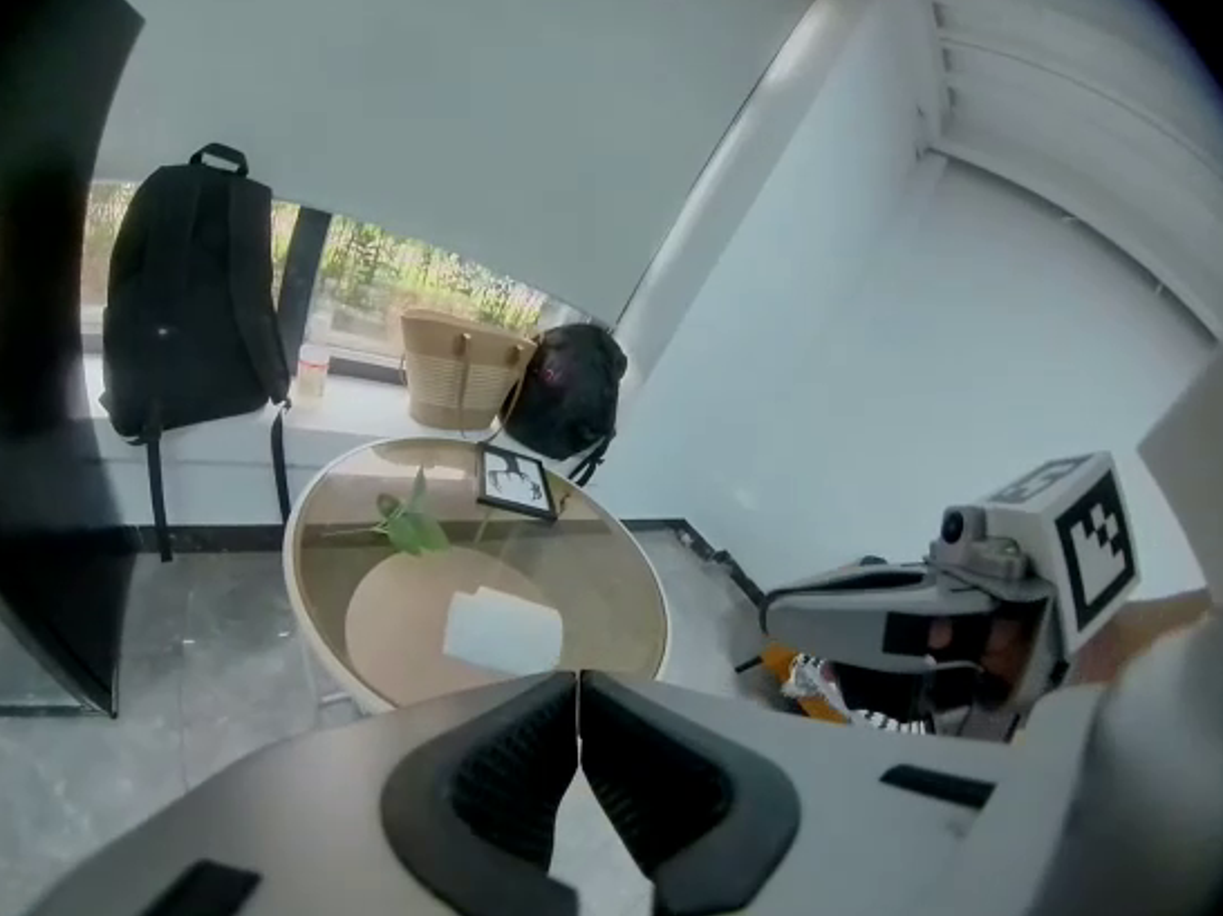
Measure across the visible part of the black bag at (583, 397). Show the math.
Physical size: about 29.2 cm
Opposite edges: (528, 368), (617, 415)
Size in the image = sqrt((617 - 528)^2 + (415 - 368)^2) = 101 px
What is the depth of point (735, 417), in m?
1.597
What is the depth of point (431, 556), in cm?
46.6
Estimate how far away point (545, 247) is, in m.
0.846
